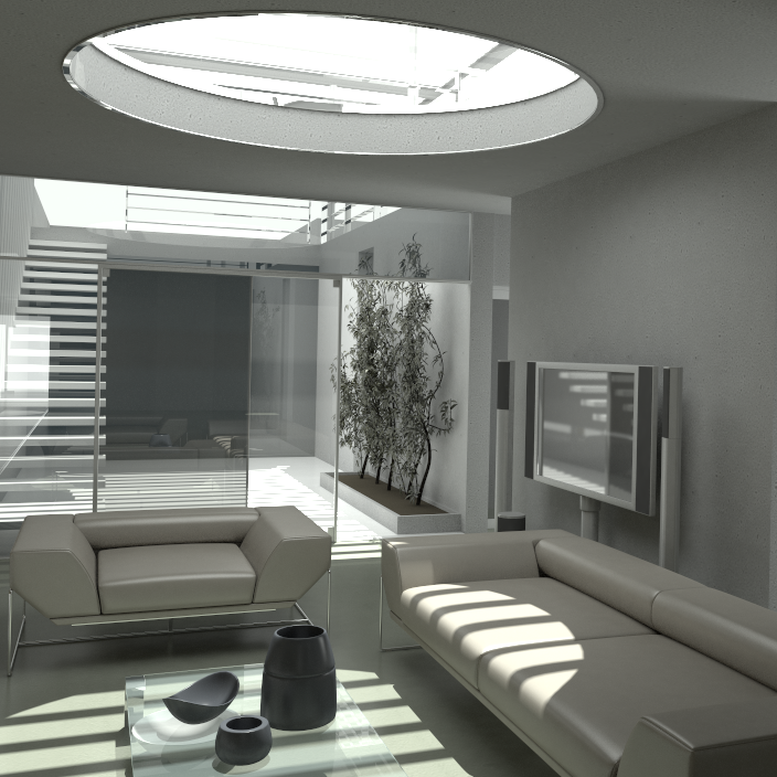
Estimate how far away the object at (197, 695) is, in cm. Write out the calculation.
Opposite edges: (173, 716), (238, 681)
True size: about 26.1 cm
Apparent size = sqrt((238 - 173)^2 + (716 - 681)^2) = 74 px
Focal length: about 980 px
Depth = focal length * true size / apparent size = 980 * 26.1 / 74 = 345.6 cm
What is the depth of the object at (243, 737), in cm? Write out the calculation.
Opposite edges: (215, 740), (272, 740)
True size: about 18.2 cm
Apparent size = 272 - 215 = 57 px
Depth = focal length * true size / apparent size = 980 * 18.2 / 57 = 312.9 cm
